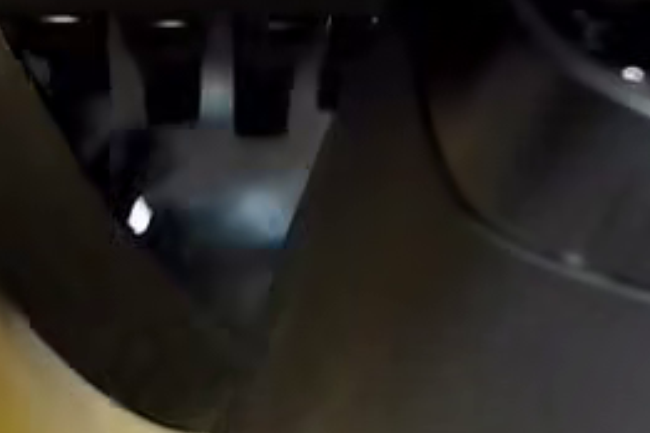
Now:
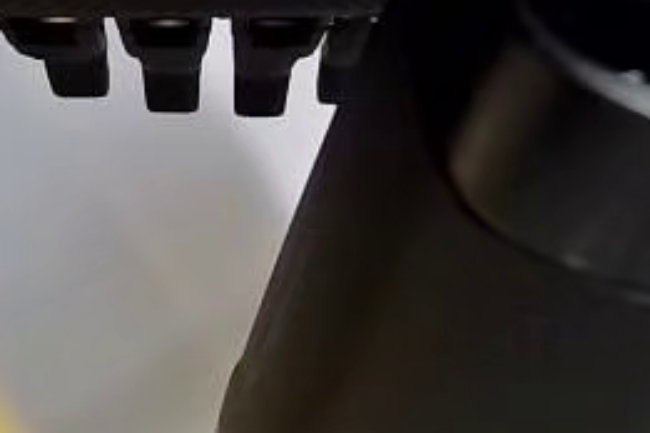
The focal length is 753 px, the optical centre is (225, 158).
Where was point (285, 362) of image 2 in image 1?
on the gripper
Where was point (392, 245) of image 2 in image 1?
on the gripper
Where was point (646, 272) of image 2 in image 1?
on the gripper
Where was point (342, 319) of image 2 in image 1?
on the gripper
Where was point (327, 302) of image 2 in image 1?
on the gripper
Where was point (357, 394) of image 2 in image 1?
on the gripper
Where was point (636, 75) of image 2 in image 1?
on the gripper
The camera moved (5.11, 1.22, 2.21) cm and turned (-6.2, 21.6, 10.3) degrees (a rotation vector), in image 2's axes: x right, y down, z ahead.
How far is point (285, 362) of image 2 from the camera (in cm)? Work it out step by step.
In image 1: it moves with the camera, so can't triangulate
Estimated depth ≈ 7.2 cm
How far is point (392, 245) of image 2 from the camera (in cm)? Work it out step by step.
In image 1: it moves with the camera, so can't triangulate
Estimated depth ≈ 6.1 cm
